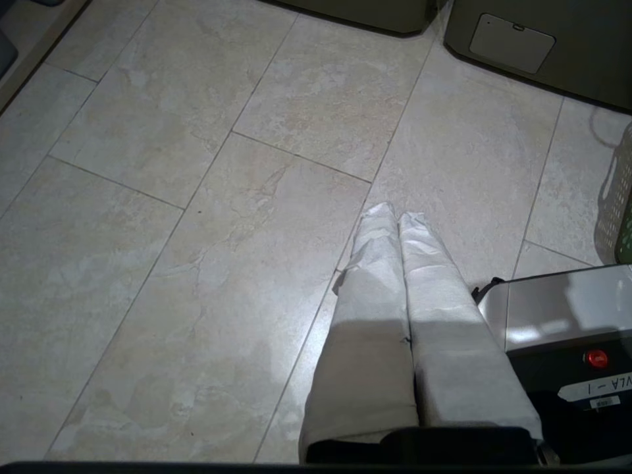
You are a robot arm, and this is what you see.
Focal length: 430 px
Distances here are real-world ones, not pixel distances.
the spot at pixel 615,151 → the spot at pixel 80,75 length - 48.6in
depth at the spot at pixel 615,151 - 35.4in
the spot at pixel 103,242 range from camera - 35.9in
sensor-to-spot at pixel 90,48 distance - 42.2in
nearer item, the spot at pixel 436,208 vs the spot at pixel 80,75 - The spot at pixel 436,208
distance from camera to the spot at pixel 324,66 - 40.4in
sensor-to-spot at pixel 6,224 distance - 36.7in
distance from the spot at pixel 90,48 to the spot at pixel 6,224 - 18.0in
